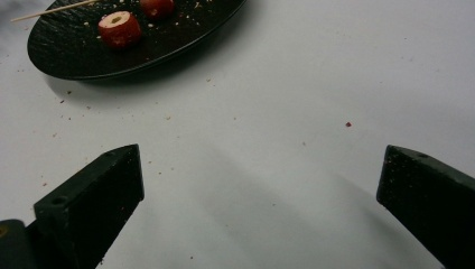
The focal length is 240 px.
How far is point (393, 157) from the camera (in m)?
0.078
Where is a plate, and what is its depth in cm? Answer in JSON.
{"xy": [70, 54], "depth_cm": 20.0}
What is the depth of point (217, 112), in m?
0.154
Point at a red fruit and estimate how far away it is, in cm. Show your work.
Location: (119, 27)
Endpoints: (102, 39), (137, 21)
Size in pixels = √((137 − 102)² + (39 − 21)²) = 39 px
Actual size ≈ 3.0 cm
Depth = focal length × actual size / size in pixels = 240 × 3.0 / 39 = 18.5 cm
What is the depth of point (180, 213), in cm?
12.1
